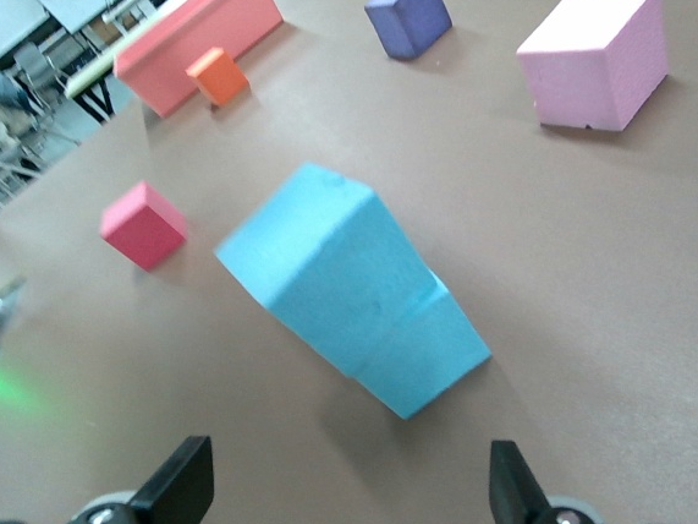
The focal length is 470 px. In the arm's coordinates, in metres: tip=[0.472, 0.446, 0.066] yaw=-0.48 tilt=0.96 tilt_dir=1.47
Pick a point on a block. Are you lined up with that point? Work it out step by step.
Block: pixel (594, 60)
Going straight down, the gripper lands at: (444, 512)
Error right in the image ≈ 0.141 m
Error up in the image ≈ 0.214 m
Image right, in the arm's axes = (cos(yaw), sin(yaw)) = (cos(-0.48), sin(-0.48)) = (0.887, -0.462)
Image up, in the arm's axes = (-sin(yaw), cos(yaw)) = (0.462, 0.887)
Move = error right × image right + error up × image up = 0.141 × (0.887, -0.462) + 0.214 × (0.462, 0.887) = (0.224, 0.125) m
Goal = tip + move = (0.472, 0.446) + (0.224, 0.125) = (0.696, 0.571) m
Distance to move = √(0.224² + 0.125²) = 0.257 m
Lined up (within 0.02 m)? 0.257 ≥ 0.02, so no
